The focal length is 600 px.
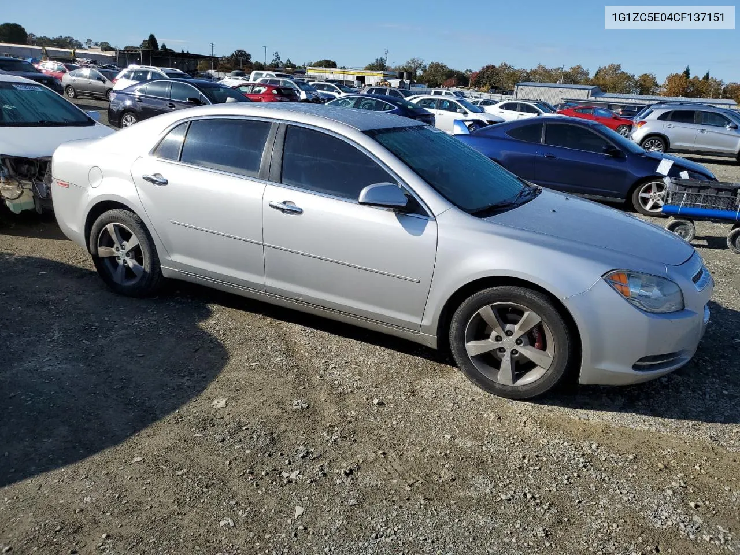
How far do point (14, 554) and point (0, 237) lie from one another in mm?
5053

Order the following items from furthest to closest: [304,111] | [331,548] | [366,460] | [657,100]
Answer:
[657,100], [304,111], [366,460], [331,548]

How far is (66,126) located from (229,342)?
4701 mm

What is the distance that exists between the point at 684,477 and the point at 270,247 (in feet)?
9.28

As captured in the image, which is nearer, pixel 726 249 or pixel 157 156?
pixel 157 156

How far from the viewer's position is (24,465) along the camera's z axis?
2943 millimetres

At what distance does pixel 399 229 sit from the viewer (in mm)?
3756

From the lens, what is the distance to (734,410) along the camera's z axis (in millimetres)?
3727

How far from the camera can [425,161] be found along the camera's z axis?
414cm

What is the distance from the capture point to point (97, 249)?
16.3 feet

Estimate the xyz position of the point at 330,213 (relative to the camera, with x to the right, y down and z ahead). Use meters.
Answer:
(-0.26, -0.42, 3.93)

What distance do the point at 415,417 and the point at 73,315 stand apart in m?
2.85

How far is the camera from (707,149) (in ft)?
60.4

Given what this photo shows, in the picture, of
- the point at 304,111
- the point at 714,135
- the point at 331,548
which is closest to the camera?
the point at 331,548

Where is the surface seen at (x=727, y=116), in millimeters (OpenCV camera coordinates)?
(10997, -4952, 18406)

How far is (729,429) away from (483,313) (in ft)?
5.19

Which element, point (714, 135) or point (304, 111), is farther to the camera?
point (714, 135)

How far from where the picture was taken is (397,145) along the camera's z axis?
4.13 meters

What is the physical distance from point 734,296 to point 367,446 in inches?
174

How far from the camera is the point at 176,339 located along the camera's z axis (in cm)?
432

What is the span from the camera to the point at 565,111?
24719mm

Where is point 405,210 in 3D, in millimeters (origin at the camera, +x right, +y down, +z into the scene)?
(223, -419, 3754)

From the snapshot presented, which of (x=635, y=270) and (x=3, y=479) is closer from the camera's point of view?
(x=3, y=479)
